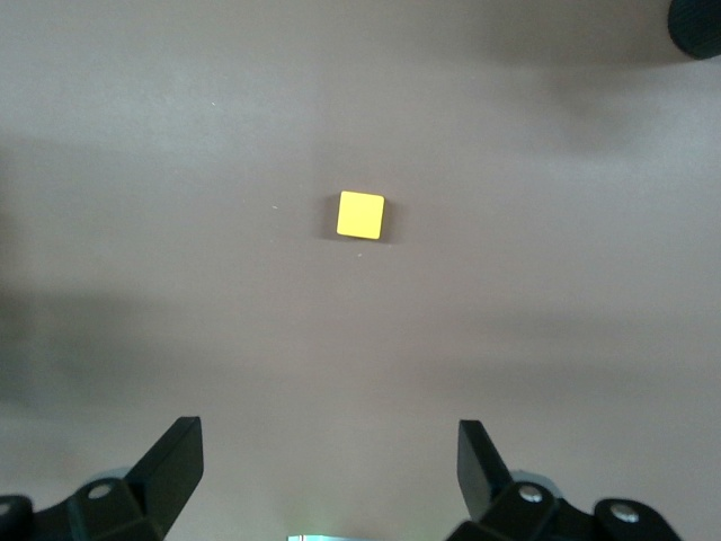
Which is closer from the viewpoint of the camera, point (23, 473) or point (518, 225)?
point (518, 225)

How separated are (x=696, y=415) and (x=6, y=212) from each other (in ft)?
3.139

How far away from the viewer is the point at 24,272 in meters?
0.575

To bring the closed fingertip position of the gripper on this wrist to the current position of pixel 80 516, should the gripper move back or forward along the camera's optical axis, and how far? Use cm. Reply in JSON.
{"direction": "back", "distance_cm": 6.6}

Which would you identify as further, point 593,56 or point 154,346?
point 154,346

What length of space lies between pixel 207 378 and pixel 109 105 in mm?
371

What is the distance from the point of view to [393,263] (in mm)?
561

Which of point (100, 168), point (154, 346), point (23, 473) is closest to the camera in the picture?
point (100, 168)

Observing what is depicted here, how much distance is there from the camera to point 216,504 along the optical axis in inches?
24.86

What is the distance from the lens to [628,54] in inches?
20.04

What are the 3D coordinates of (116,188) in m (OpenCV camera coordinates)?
(-0.315, -0.107, 0.552)

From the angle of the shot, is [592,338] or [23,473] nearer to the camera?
[592,338]

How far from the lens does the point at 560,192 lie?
1.770 feet

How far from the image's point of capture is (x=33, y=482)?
632mm

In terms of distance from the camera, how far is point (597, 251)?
1.808 feet

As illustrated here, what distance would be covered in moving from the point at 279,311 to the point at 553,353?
36.7 cm

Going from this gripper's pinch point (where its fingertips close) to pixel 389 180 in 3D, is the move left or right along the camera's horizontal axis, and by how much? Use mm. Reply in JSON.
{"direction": "right", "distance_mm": 43}

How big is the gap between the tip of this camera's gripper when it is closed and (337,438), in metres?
0.477

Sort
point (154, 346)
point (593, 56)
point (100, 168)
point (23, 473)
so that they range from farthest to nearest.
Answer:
point (23, 473), point (154, 346), point (100, 168), point (593, 56)

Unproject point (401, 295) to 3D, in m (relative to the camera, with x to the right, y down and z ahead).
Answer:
(0.050, 0.031, 0.568)

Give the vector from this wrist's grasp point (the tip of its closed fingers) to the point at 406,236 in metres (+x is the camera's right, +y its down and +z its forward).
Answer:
(0.065, -0.106, 0.391)

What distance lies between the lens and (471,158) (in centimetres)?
53.5

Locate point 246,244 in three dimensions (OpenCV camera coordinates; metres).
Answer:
(-0.151, -0.036, 0.561)

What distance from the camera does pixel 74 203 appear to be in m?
0.557

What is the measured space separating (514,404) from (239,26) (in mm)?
594

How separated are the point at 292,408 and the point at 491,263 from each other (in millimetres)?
332

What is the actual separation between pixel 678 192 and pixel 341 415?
519 millimetres
